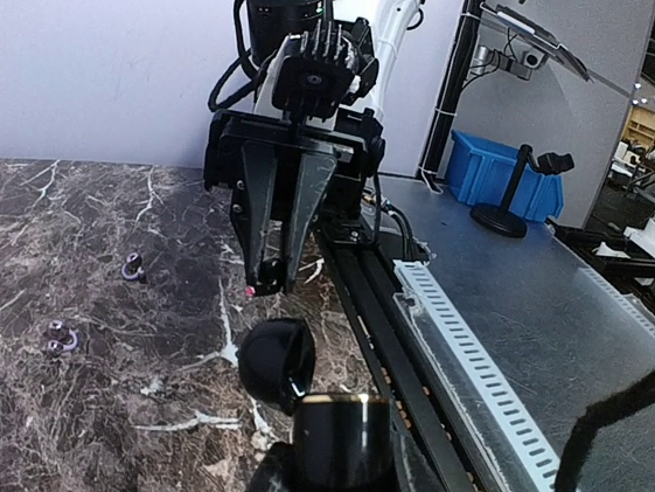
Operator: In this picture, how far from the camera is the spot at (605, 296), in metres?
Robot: about 0.521 m
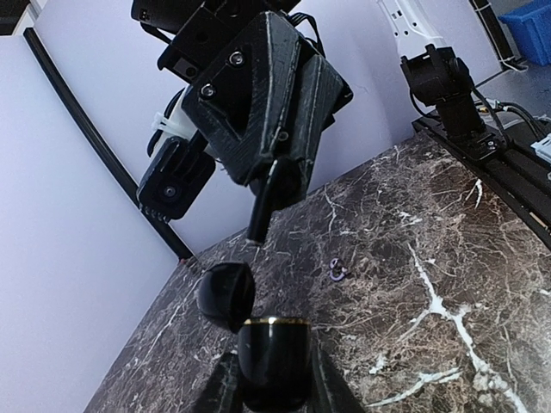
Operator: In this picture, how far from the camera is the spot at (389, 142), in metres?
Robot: about 0.619 m
